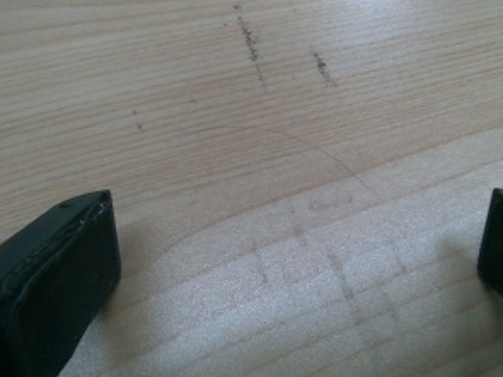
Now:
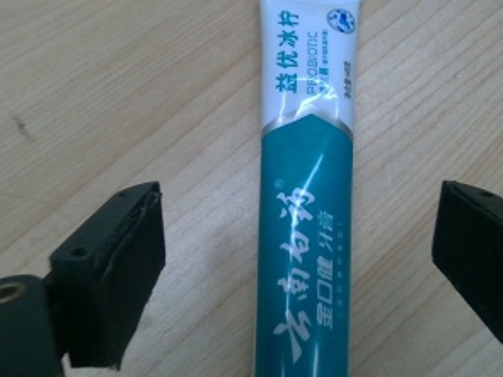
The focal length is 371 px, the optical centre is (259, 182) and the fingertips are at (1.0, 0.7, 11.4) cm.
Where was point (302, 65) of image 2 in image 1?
out of view
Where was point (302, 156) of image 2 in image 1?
out of view
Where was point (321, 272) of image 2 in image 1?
out of view
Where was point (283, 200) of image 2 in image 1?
out of view
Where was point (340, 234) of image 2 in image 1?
out of view
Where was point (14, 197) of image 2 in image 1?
[297, 140]
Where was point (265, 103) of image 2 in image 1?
out of view
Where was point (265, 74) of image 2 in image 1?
out of view
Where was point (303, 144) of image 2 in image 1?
out of view
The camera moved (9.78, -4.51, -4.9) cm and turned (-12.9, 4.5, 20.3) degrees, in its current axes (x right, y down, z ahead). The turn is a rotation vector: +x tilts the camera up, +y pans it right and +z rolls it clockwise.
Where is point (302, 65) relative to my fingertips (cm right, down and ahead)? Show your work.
Same point in image 1: out of view, so can't triangulate
Depth: about 14.4 cm
Right of the camera = (x - centre x) * depth / focal length = (302 - 259) * 14.4 / 371 = 1.7 cm
Down from the camera = (y - centre y) * depth / focal length = (65 - 182) * 14.4 / 371 = -4.5 cm
Offset = (right, down, depth) - fingertips = (1.7, -4.5, 14.4) - (1.0, 0.7, 11.4) = (0.7, -5.2, 3.0) cm
Between the fingers? no
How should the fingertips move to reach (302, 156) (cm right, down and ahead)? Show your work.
Same point in image 1: out of view, so can't triangulate
Depth: about 13.1 cm
Right of the camera = (x - centre x) * depth / focal length = (302 - 259) * 13.1 / 371 = 1.5 cm
Down from the camera = (y - centre y) * depth / focal length = (156 - 182) * 13.1 / 371 = -0.9 cm
Offset = (right, down, depth) - fingertips = (1.5, -0.9, 13.1) - (1.0, 0.7, 11.4) = (0.5, -1.6, 1.7) cm
Between the fingers? no
